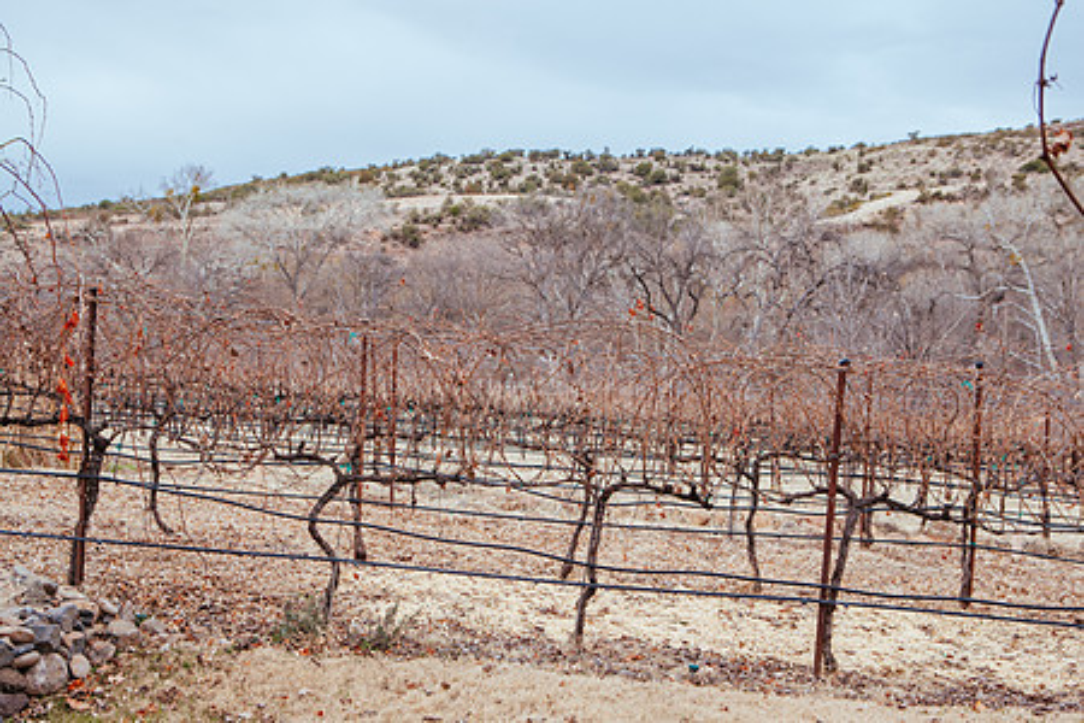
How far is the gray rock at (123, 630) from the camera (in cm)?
430.9
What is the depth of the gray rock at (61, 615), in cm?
407.0
